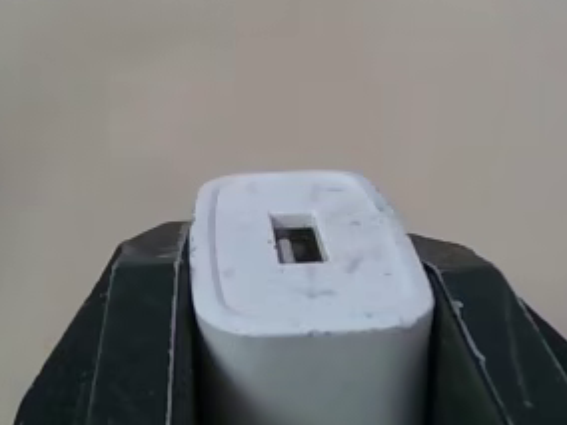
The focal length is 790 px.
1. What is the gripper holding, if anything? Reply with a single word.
Charger
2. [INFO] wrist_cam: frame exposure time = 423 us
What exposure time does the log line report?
The log line reports an exposure time of 423 us.
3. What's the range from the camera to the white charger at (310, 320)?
approx. 70 mm
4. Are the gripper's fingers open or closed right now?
The fingers are closed around an object.
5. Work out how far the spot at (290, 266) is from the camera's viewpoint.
approx. 77 mm
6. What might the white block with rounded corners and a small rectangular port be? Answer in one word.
Charger
